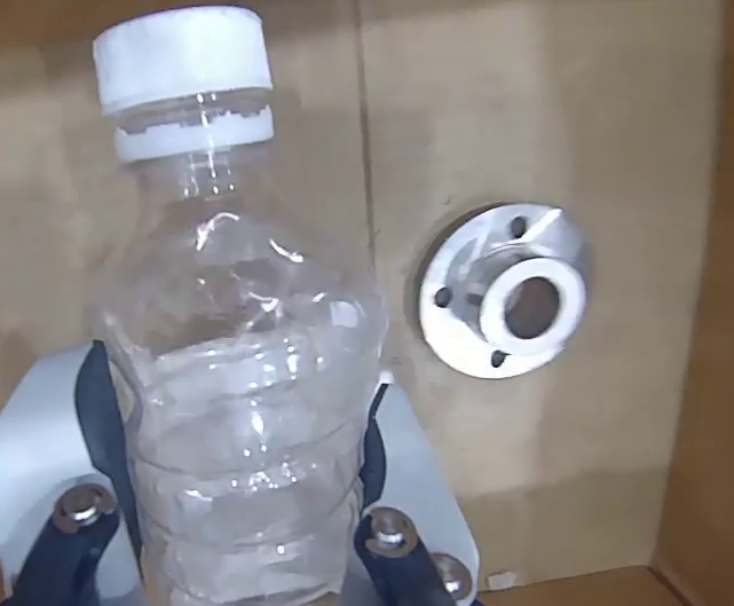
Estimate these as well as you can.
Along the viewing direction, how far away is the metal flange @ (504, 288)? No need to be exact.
17 cm
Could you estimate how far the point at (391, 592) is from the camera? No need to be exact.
8 cm
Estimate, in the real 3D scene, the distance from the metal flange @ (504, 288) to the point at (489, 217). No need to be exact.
2 cm
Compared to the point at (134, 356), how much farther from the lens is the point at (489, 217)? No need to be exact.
8 cm
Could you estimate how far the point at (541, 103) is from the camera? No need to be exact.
19 cm
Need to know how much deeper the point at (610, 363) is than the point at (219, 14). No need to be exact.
11 cm
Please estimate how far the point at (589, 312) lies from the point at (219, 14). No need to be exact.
16 cm
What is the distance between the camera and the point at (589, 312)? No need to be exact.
21 cm
